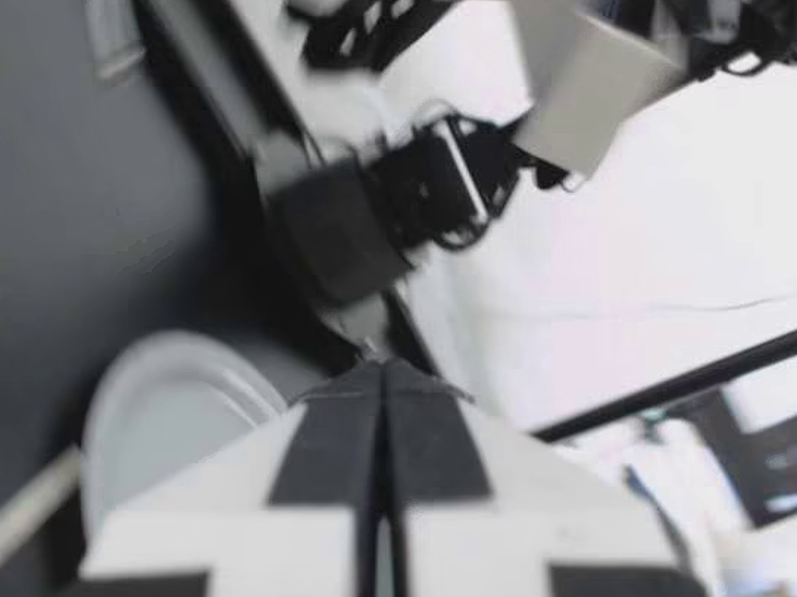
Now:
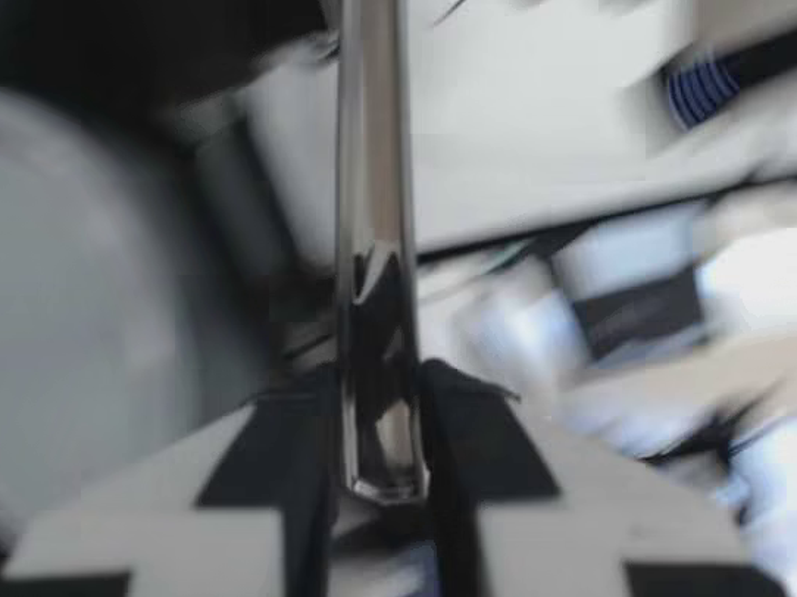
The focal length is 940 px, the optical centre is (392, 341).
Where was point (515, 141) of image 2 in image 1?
[628, 321]
